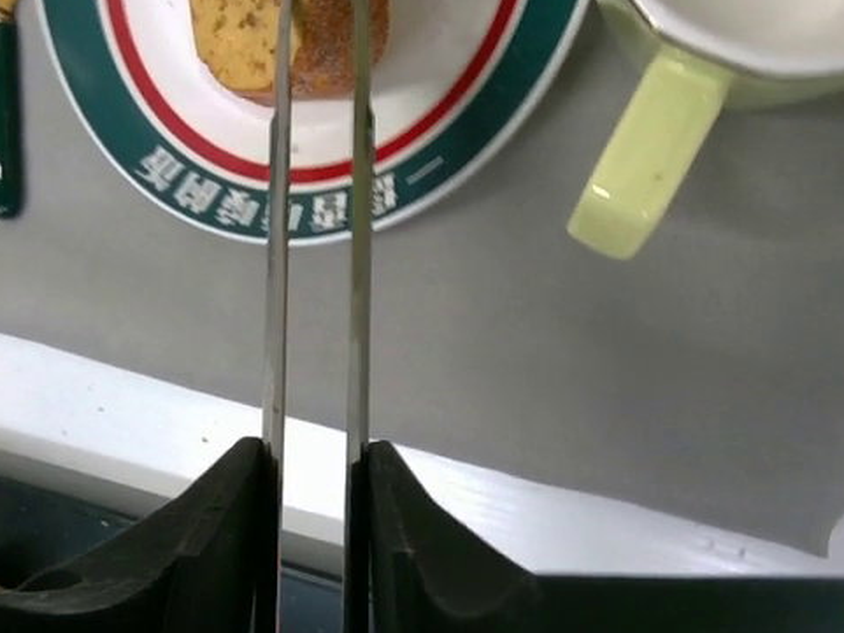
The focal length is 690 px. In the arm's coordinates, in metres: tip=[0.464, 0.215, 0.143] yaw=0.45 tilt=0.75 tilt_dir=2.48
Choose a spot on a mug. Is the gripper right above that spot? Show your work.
Mug: pixel (748, 4)
Going straight down, the gripper lands at: (443, 360)
Error right in the picture ≈ 0.085 m
Error up in the picture ≈ 0.109 m
Picture right, in the arm's axes = (cos(yaw), sin(yaw)) = (cos(0.45), sin(0.45)) = (0.900, 0.435)
Picture up, in the arm's axes = (-sin(yaw), cos(yaw)) = (-0.435, 0.900)
Move = error right × picture right + error up × picture up = 0.085 × (0.900, 0.435) + 0.109 × (-0.435, 0.900) = (0.029, 0.135) m
New position = tip + move = (0.464, 0.215) + (0.029, 0.135) = (0.493, 0.350) m
Distance to move = √(0.029² + 0.135²) = 0.138 m
Lined up (within 0.02 m)? 0.138 ≥ 0.02, so no
